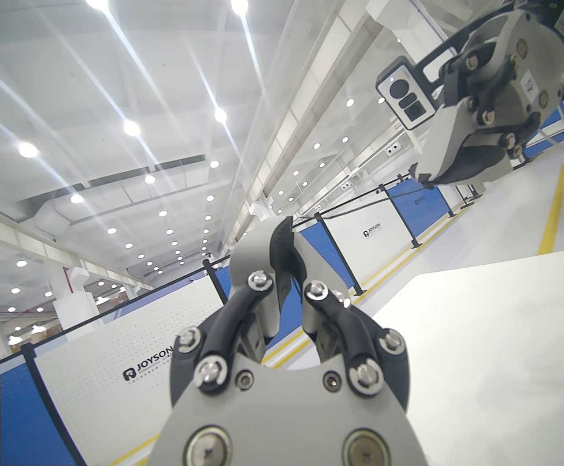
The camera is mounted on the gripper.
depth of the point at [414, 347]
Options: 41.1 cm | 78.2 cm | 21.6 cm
41.1 cm
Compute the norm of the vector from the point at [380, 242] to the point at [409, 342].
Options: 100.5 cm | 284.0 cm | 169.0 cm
284.0 cm
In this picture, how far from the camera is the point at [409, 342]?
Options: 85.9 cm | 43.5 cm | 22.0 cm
43.5 cm
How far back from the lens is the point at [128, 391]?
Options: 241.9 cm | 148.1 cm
148.1 cm
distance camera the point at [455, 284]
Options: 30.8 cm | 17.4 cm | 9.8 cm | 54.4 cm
54.4 cm
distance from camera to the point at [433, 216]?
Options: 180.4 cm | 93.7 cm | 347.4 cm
347.4 cm
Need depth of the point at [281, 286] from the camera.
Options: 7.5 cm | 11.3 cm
11.3 cm
